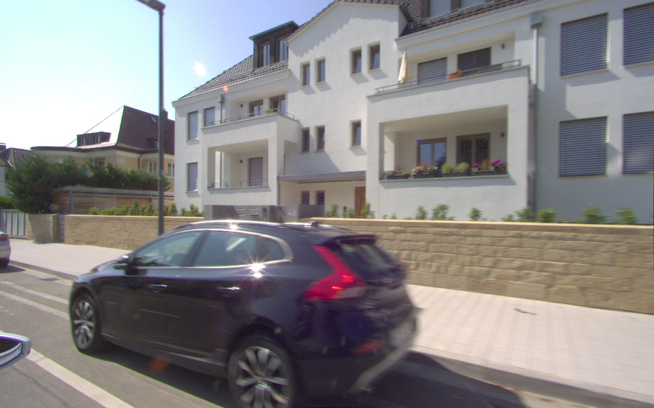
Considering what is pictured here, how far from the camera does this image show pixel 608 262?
516 cm

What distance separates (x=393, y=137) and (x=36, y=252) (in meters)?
13.8

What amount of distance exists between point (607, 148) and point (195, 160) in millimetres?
19018

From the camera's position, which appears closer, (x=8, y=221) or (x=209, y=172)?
(x=209, y=172)

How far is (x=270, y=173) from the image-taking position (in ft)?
48.3

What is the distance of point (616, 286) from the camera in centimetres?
511

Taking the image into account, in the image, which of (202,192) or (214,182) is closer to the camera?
(214,182)

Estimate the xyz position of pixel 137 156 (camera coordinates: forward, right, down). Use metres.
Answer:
(32.36, -18.34, -4.96)

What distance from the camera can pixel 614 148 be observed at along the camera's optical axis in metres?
9.70

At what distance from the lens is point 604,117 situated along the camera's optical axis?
9.89 metres

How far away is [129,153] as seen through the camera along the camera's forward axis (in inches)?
1242

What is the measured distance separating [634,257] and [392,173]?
745 centimetres

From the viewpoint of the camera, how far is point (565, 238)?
546 cm

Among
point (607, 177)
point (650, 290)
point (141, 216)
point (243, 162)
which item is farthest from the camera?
point (243, 162)

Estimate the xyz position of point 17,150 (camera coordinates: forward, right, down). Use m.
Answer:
(49.77, -46.10, -8.63)

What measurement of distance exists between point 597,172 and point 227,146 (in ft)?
48.9

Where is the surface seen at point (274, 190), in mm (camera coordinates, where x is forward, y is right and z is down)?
(14614, -2300, -815)

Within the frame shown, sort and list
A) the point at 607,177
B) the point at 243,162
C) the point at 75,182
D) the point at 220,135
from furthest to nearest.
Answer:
1. the point at 75,182
2. the point at 243,162
3. the point at 220,135
4. the point at 607,177

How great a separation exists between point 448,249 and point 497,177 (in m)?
4.71

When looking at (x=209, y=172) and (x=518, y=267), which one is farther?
(x=209, y=172)

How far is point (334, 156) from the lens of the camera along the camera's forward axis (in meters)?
14.7

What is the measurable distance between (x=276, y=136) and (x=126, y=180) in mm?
12754

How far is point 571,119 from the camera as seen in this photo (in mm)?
10258
